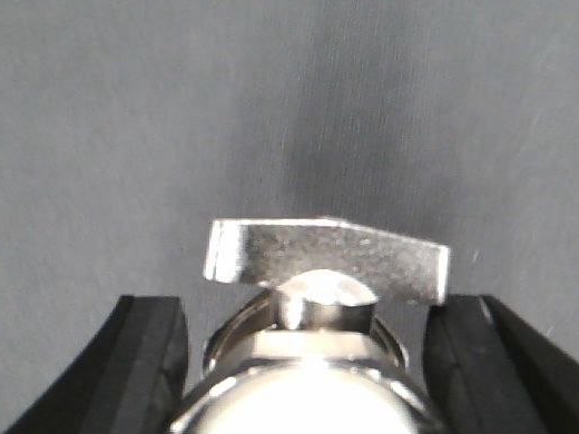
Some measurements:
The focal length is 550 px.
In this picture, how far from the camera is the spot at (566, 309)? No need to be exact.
29 centimeters
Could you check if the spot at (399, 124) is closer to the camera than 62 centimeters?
yes
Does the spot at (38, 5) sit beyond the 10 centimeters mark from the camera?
yes
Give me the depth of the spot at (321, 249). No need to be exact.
11 centimeters
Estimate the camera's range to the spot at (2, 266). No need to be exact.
30 centimeters
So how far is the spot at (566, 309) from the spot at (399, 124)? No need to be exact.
13 centimeters
